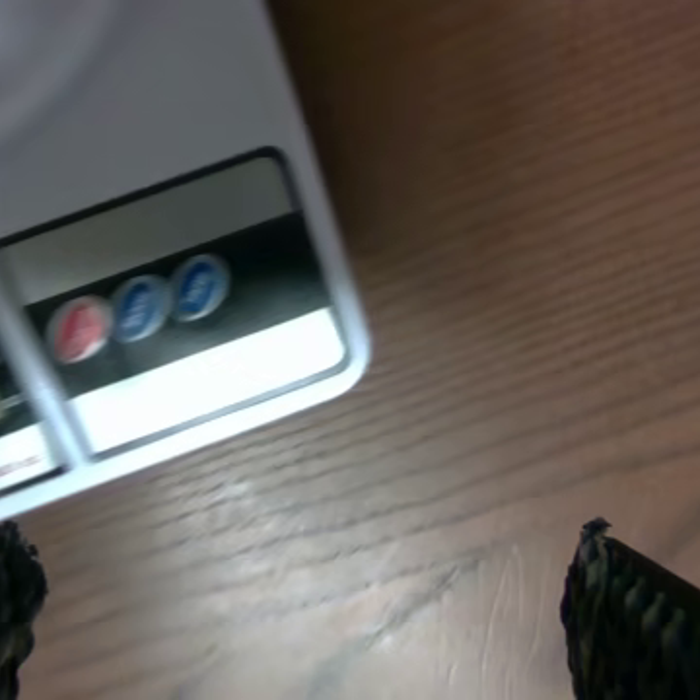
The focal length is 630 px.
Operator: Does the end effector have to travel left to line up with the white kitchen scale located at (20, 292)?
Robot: yes
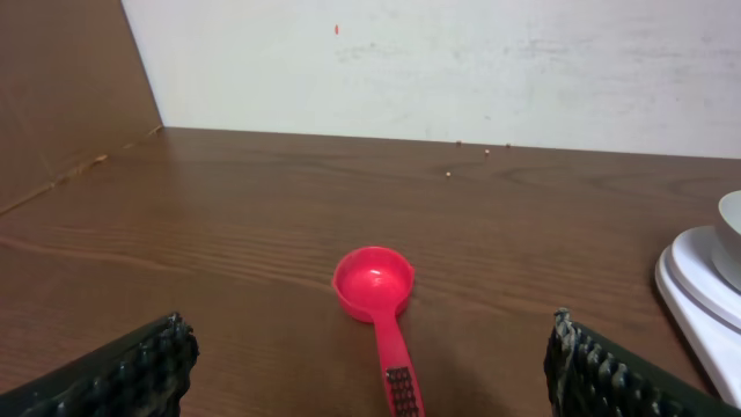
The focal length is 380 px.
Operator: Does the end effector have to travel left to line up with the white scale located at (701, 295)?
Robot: no
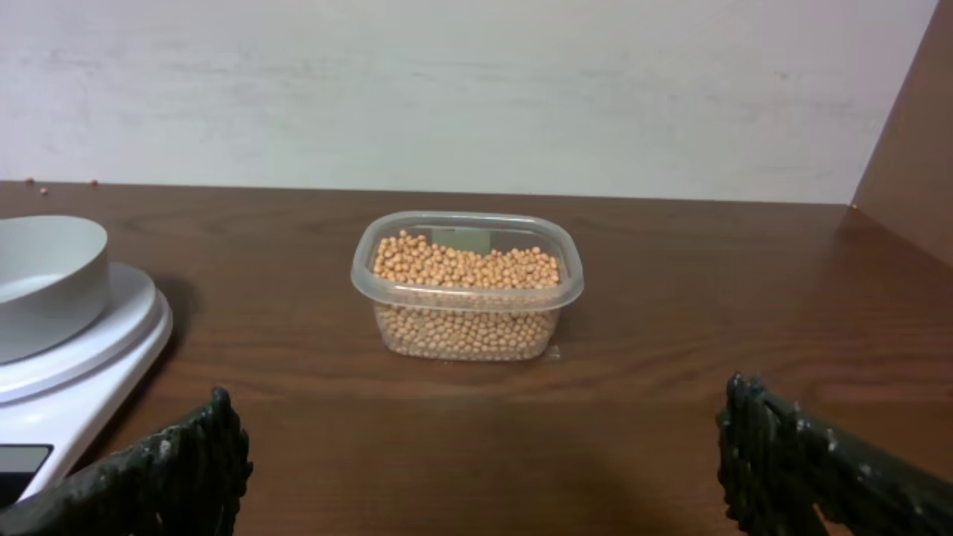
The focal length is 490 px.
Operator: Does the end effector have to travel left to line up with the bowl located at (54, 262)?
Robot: yes
